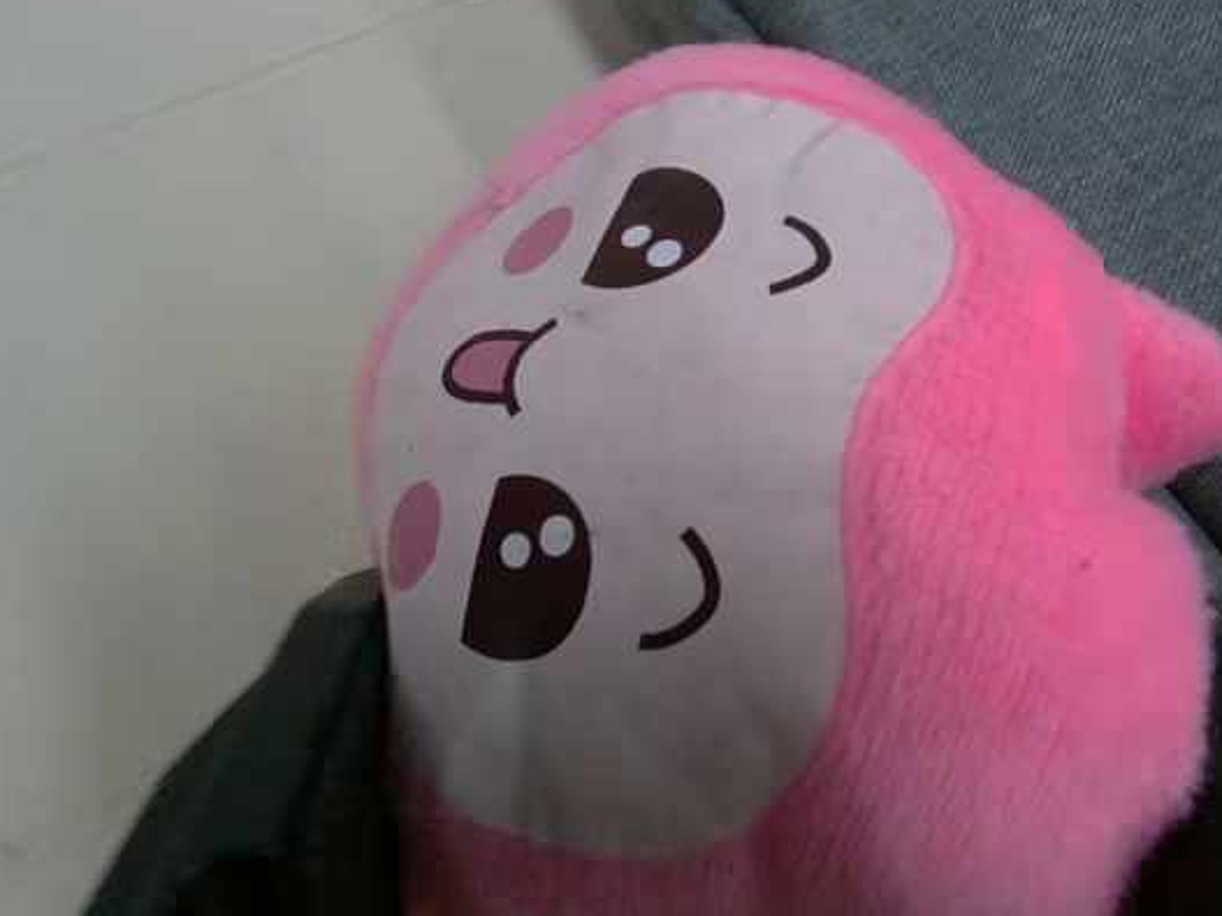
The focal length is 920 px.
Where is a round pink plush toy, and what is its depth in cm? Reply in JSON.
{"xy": [798, 622], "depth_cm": 6.2}
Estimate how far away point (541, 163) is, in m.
0.098
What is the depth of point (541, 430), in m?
0.077
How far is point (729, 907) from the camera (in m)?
0.064
